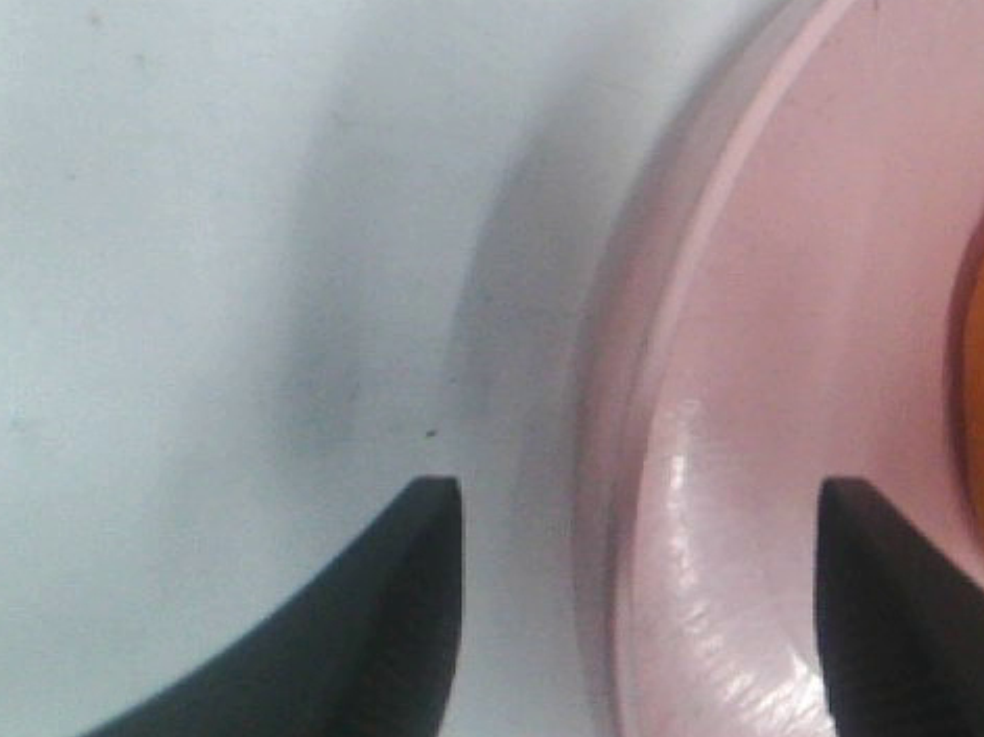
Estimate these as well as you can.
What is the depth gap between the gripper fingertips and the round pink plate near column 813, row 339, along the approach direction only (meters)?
about 0.063 meters
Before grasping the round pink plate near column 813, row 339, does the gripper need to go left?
nope
